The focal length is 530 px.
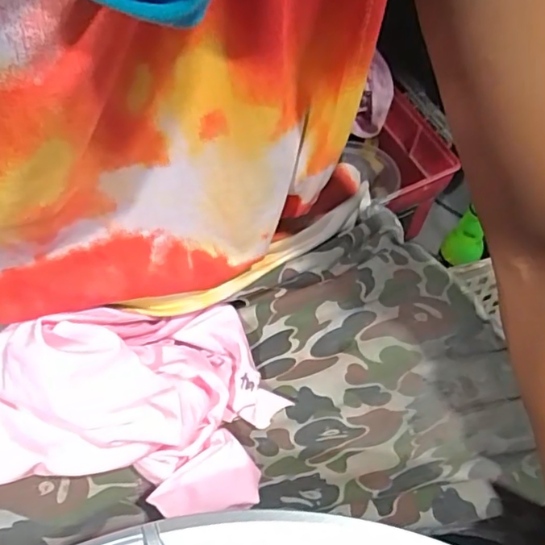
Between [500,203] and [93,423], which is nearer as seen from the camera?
[500,203]

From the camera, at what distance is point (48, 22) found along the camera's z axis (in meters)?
0.20

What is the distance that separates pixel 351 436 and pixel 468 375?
0.340ft

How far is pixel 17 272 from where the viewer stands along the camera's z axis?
1.084 feet

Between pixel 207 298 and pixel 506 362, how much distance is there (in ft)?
0.78

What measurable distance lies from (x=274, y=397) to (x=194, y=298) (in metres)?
0.10

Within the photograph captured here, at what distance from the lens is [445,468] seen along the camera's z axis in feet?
1.25

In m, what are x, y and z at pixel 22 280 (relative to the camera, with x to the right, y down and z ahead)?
(-0.149, 0.006, 0.335)

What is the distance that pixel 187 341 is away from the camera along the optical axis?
423mm

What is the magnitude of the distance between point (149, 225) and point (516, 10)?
227 millimetres

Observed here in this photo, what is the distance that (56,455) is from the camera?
34.0cm

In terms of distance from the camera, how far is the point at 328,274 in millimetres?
437

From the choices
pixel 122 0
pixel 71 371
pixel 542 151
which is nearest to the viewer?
pixel 122 0

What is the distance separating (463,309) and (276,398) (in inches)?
6.87

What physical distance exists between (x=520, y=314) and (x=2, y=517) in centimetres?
35.3

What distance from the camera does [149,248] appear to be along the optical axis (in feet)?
1.17

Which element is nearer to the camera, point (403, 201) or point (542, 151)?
point (542, 151)

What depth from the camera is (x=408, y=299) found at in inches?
16.97

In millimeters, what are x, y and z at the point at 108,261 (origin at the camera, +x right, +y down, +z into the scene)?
(-104, -5, 353)

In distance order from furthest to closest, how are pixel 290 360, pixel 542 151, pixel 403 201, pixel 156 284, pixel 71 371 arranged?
pixel 403 201, pixel 290 360, pixel 156 284, pixel 71 371, pixel 542 151

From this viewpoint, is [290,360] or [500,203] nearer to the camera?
[500,203]

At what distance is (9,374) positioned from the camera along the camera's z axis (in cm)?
33.5

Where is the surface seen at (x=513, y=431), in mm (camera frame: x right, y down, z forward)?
(184, 122, 383)
